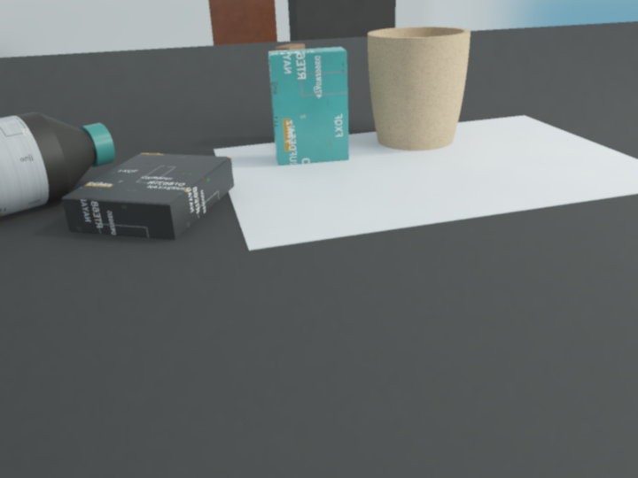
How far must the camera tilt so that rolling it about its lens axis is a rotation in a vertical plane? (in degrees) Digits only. 25
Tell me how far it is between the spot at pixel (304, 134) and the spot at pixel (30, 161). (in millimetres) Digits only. 195
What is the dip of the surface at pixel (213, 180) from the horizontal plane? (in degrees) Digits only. 90
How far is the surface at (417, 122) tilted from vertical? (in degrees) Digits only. 8
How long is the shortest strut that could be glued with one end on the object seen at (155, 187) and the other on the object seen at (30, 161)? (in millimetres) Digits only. 14
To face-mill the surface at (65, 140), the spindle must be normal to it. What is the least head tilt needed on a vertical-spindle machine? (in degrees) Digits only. 64
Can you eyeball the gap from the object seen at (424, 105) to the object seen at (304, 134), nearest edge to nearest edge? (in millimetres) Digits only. 29
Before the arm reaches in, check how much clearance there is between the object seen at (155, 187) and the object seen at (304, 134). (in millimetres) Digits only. 53
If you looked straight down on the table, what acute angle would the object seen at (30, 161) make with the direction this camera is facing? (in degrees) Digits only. 47
